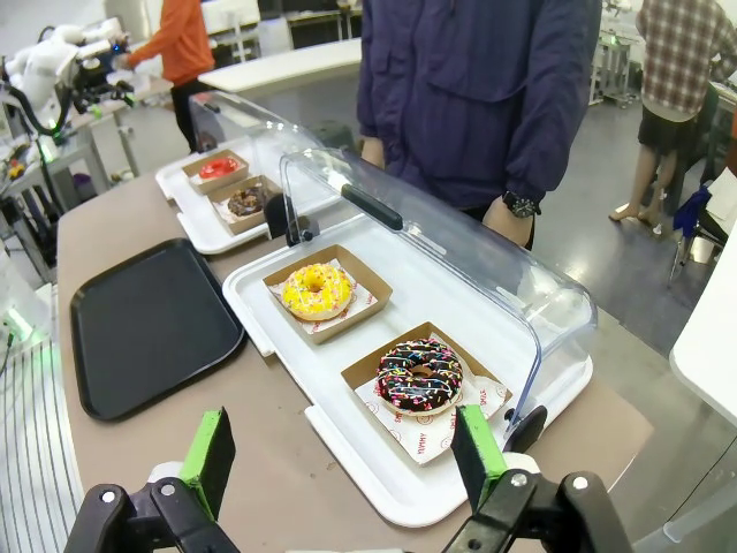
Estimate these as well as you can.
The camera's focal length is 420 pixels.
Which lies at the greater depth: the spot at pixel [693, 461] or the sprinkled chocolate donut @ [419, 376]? spot at pixel [693, 461]
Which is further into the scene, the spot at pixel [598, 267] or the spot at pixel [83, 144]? spot at pixel [598, 267]
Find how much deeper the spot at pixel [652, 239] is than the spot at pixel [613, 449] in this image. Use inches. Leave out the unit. 61.9
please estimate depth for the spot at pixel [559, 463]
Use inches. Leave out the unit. 14.9
